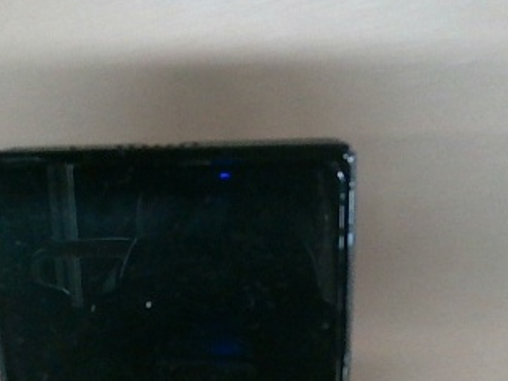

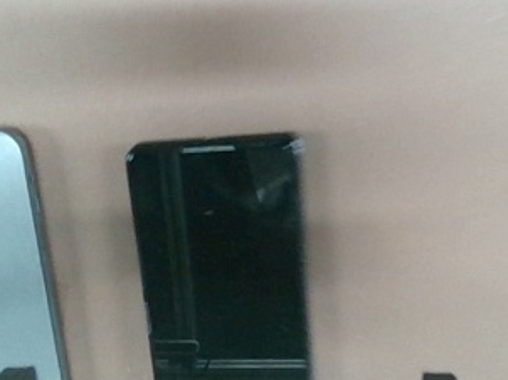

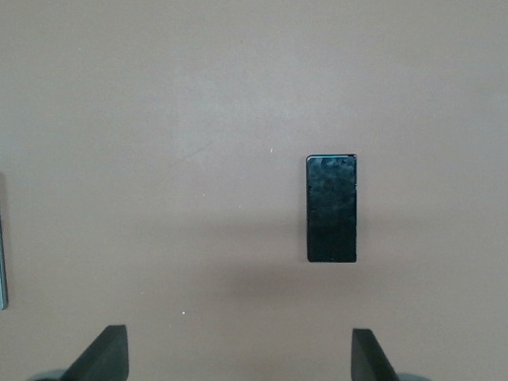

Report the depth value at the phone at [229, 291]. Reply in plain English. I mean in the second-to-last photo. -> Somewhere near 28.6cm.
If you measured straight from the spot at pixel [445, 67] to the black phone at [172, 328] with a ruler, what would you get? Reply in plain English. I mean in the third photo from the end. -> 10.7cm
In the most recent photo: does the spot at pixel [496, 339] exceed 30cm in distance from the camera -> Yes.
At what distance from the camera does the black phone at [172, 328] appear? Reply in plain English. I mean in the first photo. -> Roughly 11.7cm from the viewpoint.
